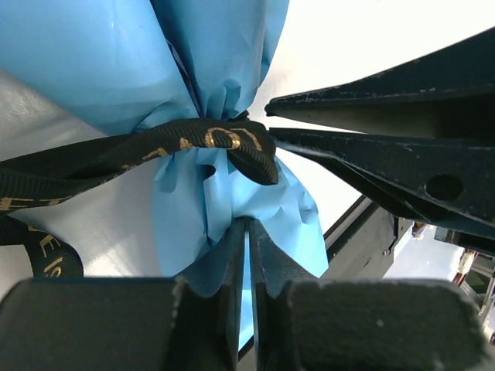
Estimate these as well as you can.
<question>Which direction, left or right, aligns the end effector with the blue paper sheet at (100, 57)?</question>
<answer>Left</answer>
